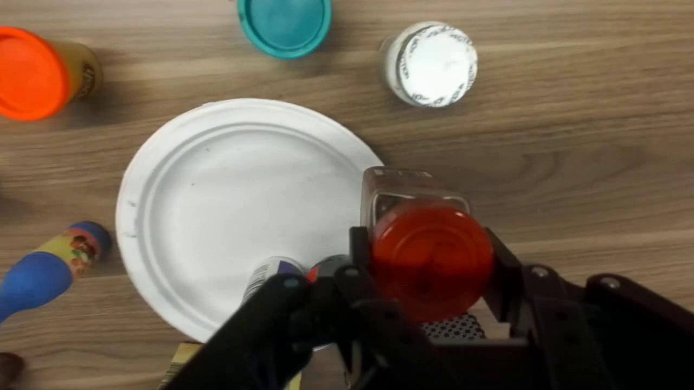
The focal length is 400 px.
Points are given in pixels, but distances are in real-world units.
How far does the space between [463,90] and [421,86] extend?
0.87 inches

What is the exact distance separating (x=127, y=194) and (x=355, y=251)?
21.3 cm

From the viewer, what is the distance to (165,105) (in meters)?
0.28

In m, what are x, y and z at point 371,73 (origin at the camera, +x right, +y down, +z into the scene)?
(0.016, -0.087, 0.278)

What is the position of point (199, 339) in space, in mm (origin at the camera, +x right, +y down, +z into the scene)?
(-124, 119, 331)

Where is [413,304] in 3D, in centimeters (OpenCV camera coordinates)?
(2.3, 3.8, 14.2)

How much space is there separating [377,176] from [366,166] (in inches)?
3.08

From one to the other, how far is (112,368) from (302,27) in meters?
0.35

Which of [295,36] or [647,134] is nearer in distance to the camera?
[295,36]

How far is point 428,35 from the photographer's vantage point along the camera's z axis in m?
0.19

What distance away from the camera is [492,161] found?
303mm

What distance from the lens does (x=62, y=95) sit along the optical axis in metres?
0.23

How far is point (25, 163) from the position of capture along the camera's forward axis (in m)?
0.29

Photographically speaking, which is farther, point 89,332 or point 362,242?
point 89,332

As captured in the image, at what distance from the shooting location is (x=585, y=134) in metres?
0.30

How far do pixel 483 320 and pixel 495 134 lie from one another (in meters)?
0.17

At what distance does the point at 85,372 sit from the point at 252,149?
270 mm

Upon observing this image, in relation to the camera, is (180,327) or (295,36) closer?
(295,36)

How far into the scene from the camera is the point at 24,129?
0.28 metres

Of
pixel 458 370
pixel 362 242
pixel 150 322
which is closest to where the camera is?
pixel 458 370

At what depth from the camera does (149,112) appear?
0.28 m

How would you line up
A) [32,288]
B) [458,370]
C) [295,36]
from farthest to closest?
[32,288] > [295,36] > [458,370]

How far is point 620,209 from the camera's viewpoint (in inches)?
12.67
